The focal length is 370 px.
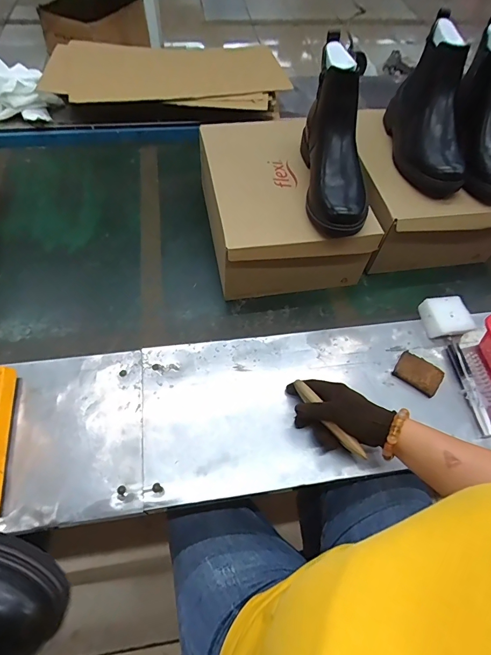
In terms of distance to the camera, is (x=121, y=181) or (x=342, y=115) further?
(x=121, y=181)

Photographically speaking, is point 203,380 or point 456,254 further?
point 456,254

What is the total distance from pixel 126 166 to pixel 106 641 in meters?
1.210

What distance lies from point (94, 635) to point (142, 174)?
3.900 feet

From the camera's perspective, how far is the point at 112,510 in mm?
469

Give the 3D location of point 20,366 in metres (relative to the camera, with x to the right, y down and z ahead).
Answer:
(-0.335, 0.058, 0.555)

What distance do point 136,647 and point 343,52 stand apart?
4.536 feet

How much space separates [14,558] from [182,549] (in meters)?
0.339

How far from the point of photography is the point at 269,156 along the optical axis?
67.7cm

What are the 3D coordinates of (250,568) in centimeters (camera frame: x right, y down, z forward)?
(0.7, 31.2, 48.4)

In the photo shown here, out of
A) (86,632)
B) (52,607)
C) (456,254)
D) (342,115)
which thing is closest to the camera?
(52,607)

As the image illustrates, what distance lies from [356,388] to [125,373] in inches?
13.90

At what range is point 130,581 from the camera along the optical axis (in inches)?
41.59

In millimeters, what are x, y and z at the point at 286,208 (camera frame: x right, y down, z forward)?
(70, -205, 640)

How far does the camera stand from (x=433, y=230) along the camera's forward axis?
62.2 centimetres

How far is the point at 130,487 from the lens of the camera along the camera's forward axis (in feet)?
1.591

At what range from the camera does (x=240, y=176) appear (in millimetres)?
672

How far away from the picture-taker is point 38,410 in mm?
524

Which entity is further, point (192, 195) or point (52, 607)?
point (192, 195)

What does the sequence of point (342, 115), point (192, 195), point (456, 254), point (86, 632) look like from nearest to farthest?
point (342, 115), point (456, 254), point (192, 195), point (86, 632)

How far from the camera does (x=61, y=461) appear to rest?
497mm

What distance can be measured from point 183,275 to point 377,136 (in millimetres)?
461

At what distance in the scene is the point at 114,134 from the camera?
2.983ft
